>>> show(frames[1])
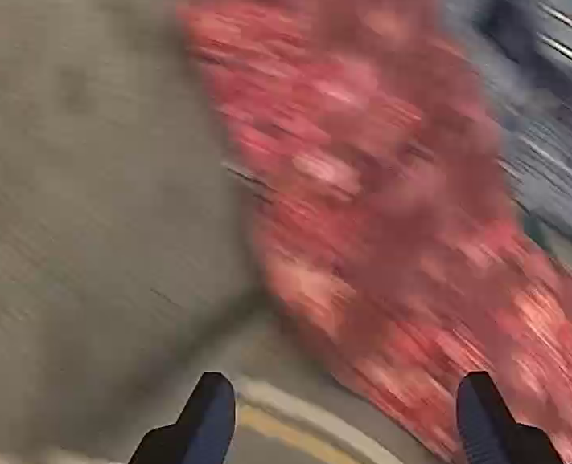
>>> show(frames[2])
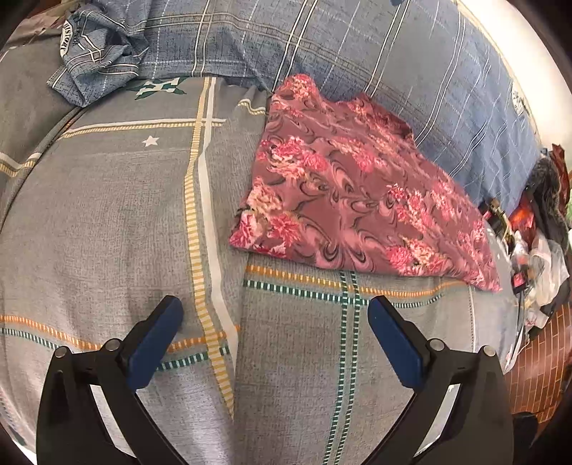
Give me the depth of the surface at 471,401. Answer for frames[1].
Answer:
3.8 in
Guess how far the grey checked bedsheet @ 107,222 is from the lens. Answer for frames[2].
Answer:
4.4 in
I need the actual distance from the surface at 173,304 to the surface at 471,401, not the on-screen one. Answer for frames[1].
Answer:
3.2 in
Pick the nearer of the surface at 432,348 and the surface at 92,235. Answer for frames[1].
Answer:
the surface at 92,235
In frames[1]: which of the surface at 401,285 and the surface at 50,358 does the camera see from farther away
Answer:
the surface at 401,285
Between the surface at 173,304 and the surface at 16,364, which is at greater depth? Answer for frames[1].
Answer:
the surface at 173,304
